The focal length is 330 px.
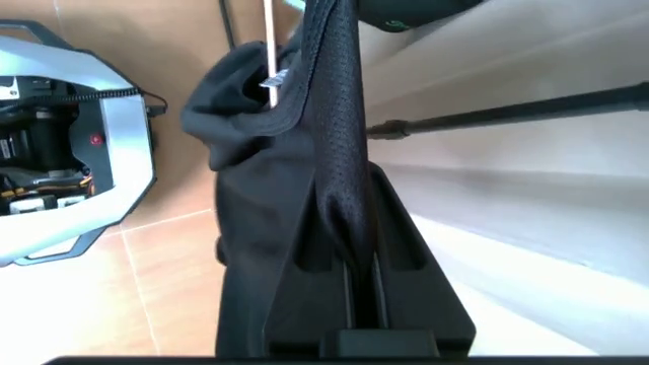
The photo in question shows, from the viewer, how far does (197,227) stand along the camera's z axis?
1.225m

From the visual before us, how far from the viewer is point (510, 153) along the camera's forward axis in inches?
23.52

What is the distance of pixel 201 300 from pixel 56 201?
0.611 meters

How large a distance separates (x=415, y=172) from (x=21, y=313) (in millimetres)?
1305

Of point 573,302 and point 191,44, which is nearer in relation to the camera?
point 573,302

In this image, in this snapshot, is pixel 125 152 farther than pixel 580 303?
Yes

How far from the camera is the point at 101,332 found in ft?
3.731

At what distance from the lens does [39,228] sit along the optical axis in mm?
836

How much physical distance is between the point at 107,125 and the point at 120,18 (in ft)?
1.424

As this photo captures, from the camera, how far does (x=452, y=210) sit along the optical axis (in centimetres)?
75.7

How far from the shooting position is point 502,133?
0.603 meters

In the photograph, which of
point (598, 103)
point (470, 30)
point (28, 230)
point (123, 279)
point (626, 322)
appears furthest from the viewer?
point (123, 279)

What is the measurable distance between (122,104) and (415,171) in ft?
2.677

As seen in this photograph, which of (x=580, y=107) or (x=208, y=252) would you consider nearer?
(x=580, y=107)

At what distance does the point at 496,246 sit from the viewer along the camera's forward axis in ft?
2.117

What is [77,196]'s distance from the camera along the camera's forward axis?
89.7 centimetres

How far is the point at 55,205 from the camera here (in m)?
0.874

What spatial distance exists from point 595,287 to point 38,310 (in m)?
1.476

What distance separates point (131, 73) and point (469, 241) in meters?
1.148

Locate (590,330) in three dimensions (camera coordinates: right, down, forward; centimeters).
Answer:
(40.0, 22.1, 48.4)

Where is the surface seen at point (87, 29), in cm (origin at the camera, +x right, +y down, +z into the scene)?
(-74.4, -48.1, 102.1)

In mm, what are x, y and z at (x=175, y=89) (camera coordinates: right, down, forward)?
(-520, -326, 1149)

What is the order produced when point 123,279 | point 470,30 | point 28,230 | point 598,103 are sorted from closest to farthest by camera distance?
point 598,103, point 470,30, point 28,230, point 123,279
